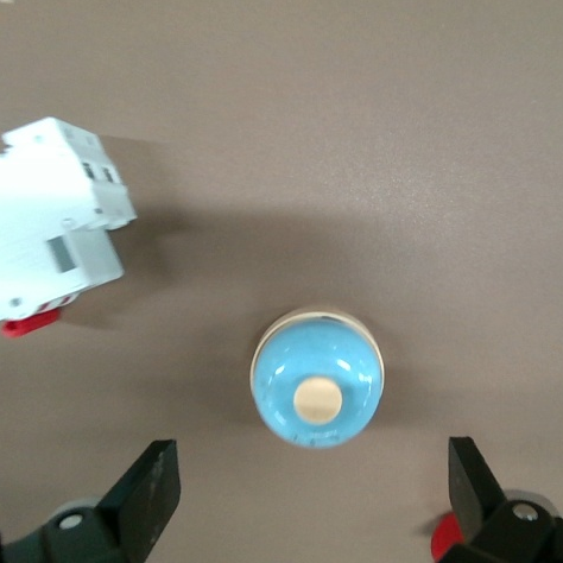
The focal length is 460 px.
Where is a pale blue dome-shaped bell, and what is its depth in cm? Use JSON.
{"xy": [318, 361], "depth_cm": 19.3}
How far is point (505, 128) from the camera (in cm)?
21.8
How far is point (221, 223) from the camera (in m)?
0.218
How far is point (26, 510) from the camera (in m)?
0.230
